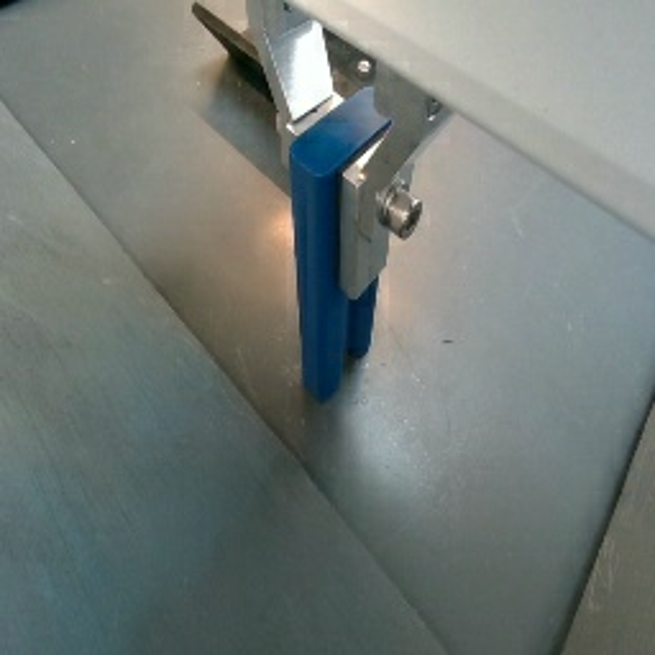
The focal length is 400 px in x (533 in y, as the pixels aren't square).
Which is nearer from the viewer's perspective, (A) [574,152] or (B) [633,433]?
(A) [574,152]

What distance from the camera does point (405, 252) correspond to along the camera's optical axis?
0.23 metres

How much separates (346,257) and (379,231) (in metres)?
0.01

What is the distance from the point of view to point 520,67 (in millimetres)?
65

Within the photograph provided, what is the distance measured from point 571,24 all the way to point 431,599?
0.495 feet

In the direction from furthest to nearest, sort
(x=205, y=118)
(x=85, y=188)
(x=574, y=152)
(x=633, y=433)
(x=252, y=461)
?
(x=205, y=118)
(x=85, y=188)
(x=633, y=433)
(x=252, y=461)
(x=574, y=152)

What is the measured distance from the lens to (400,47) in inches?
3.07

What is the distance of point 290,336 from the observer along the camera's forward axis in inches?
8.12

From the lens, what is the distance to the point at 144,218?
238 millimetres

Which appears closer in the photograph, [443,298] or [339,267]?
[339,267]

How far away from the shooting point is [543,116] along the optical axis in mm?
64

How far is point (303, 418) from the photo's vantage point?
7.39 inches

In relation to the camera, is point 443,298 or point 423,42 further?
point 443,298

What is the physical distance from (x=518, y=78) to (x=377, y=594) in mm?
129

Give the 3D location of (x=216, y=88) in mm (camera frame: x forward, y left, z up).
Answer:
(294, 77, 133)

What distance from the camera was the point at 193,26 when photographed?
0.33 metres

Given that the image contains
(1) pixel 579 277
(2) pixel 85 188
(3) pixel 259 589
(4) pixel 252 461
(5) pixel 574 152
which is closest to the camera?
(5) pixel 574 152

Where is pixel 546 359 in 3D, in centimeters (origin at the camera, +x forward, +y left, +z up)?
(20.4, -11.6, -1.2)

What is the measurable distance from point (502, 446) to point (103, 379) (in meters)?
0.17

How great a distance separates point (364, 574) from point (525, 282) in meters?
0.15

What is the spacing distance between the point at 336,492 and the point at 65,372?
0.360 feet

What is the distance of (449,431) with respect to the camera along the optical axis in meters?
0.19

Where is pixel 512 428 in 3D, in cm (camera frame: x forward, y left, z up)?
(18.8, -9.1, -3.6)
